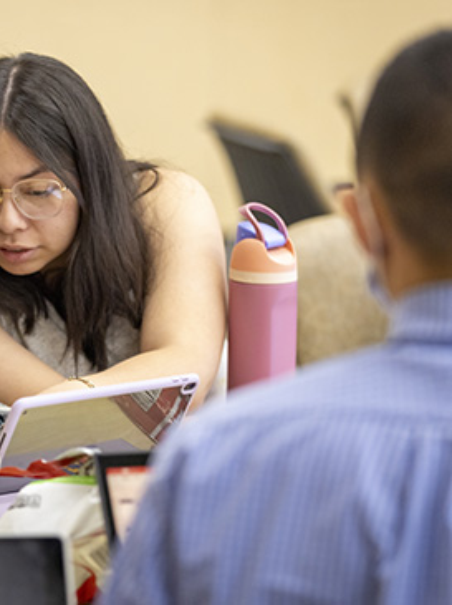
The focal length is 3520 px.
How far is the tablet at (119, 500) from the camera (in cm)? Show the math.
Endpoints: (115, 452), (115, 550)
Real size ≈ 9.7 cm
Apparent size = 550 - 452 = 98 px
Distance from the camera = focal length * real size / apparent size = 3520 * 9.7 / 98 = 348.4 cm
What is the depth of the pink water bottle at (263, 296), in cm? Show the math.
Endpoints: (260, 203), (260, 381)
Real size ≈ 20.0 cm
Apparent size = 381 - 203 = 178 px
Distance from the camera = focal length * real size / apparent size = 3520 * 20.0 / 178 = 395.5 cm
